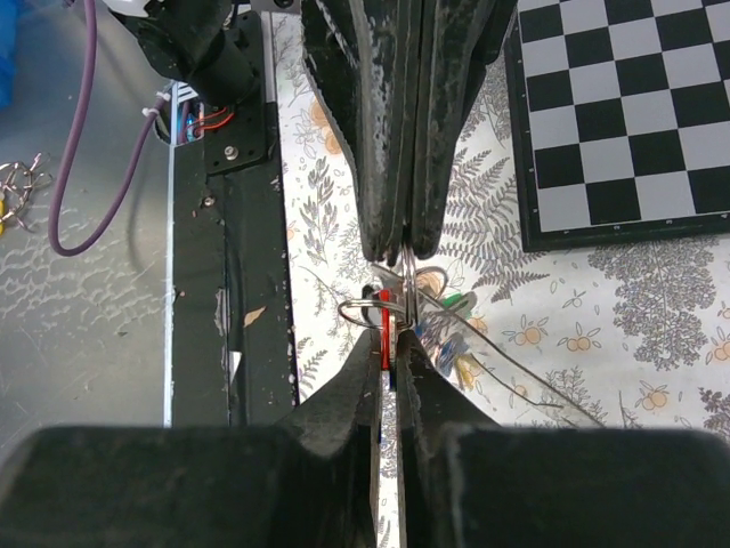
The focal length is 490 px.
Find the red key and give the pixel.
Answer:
(384, 327)

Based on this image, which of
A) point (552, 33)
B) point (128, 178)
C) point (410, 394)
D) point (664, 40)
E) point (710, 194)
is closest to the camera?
point (410, 394)

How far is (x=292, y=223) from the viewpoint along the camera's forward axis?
1.547ft

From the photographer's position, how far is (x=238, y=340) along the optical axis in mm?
450

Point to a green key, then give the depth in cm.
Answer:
(460, 301), 39.6 cm

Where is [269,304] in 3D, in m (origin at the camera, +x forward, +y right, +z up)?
(0.452, -0.086, -0.028)

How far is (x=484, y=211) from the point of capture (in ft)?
1.353

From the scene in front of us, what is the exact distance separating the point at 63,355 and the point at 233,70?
33.4 centimetres

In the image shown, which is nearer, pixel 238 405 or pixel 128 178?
pixel 238 405

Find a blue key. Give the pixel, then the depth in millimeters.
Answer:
(448, 346), 389 millimeters

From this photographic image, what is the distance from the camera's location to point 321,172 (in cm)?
47.8

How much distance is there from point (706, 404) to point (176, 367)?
0.430 meters

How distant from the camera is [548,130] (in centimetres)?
39.4

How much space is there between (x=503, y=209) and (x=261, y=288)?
227 mm

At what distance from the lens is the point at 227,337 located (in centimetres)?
45.5

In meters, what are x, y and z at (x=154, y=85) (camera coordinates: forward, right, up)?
(0.593, -0.246, 0.222)

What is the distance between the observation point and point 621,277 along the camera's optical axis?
1.184 ft

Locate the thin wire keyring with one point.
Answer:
[407, 274]

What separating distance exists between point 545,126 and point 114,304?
442 millimetres

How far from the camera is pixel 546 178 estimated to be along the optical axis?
0.382 m

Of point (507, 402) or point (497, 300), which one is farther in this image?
point (497, 300)
